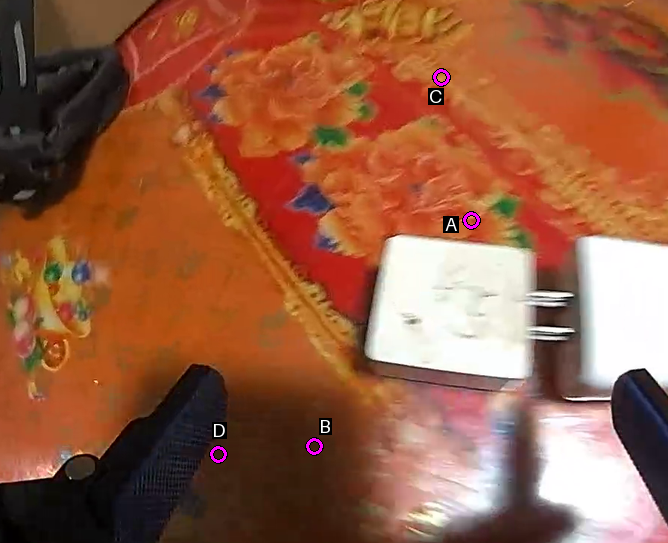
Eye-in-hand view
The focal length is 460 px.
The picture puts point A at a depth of 7.5 inches.
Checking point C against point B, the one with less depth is point B.
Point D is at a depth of 6.3 inches.
